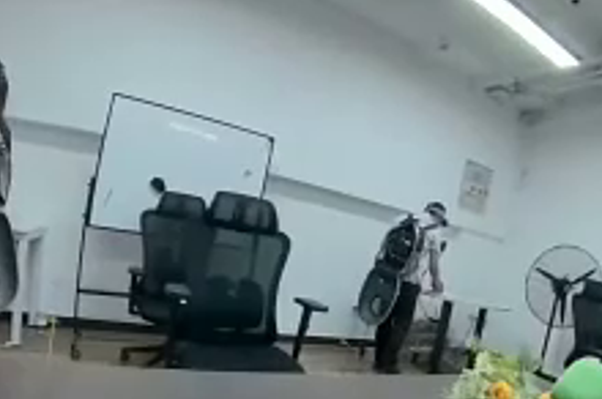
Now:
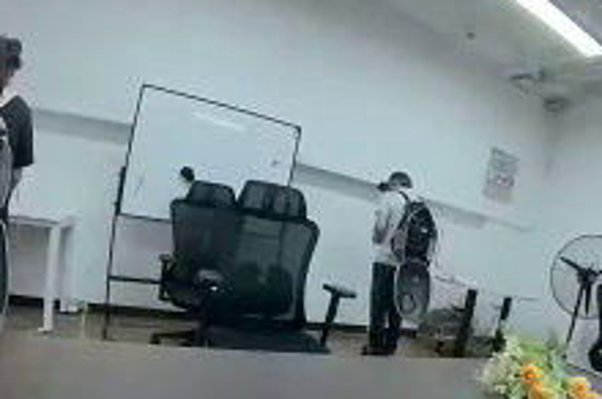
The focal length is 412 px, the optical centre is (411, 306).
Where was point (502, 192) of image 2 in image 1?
[476, 203]
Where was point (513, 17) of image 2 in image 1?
[487, 29]
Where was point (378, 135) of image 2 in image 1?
[352, 146]
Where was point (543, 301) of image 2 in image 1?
[518, 312]
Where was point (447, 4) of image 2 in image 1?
[421, 15]
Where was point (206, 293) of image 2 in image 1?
[175, 307]
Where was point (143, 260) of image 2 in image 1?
[112, 273]
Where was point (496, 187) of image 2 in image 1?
[471, 198]
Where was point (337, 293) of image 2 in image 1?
[309, 307]
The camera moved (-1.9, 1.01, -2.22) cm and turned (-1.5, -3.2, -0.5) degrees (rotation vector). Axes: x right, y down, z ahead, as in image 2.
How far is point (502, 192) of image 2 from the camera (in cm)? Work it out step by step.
In image 1: (476, 203)
Lens distortion: small
With the camera's turn undone = (476, 203) rotated by (1.5, 3.2, 0.5) degrees = (501, 191)
Shift in x = 501 - 502 = -1 px, too small to triangulate
Estimated depth ≈ 432.8 cm
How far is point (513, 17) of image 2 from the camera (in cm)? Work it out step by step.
In image 1: (487, 29)
Lens distortion: too large to triangulate
Estimated depth ≈ 320.6 cm
